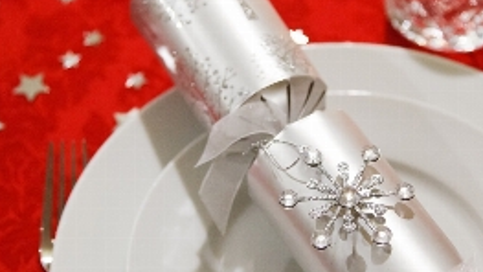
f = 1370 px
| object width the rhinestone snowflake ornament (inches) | 2 |
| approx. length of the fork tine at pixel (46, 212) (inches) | 2 |
